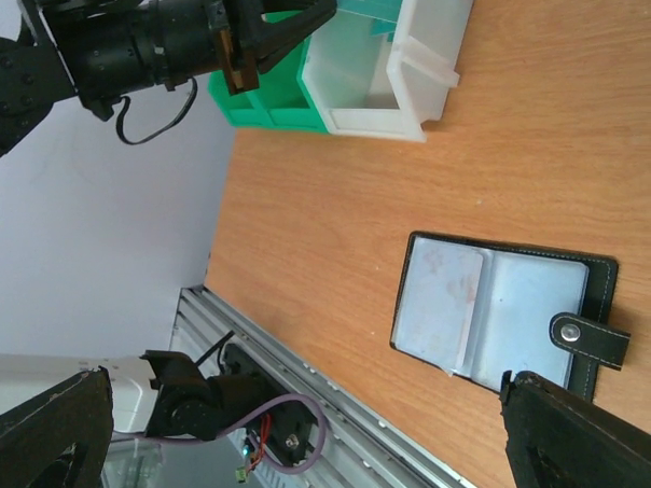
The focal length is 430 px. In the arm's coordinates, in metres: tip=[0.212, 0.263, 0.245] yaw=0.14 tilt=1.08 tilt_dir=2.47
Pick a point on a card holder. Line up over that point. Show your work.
Card holder: at (578, 332)
Where the gripper would land: (643, 368)
Error right in the image ≈ -0.020 m
Error up in the image ≈ 0.019 m
Image right, in the arm's axes = (cos(yaw), sin(yaw)) = (cos(0.14), sin(0.14)) = (0.990, 0.140)
Image up, in the arm's axes = (-sin(yaw), cos(yaw)) = (-0.140, 0.990)
Move = error right · image right + error up · image up = -0.020 · (0.990, 0.140) + 0.019 · (-0.140, 0.990) = (-0.022, 0.016) m
New position = tip + move = (0.212, 0.263) + (-0.022, 0.016) = (0.190, 0.279) m
Distance to move = √((-0.022)² + 0.016²) = 0.027 m
Already lined up (within 0.02 m)? 0.027 ≥ 0.02, so no
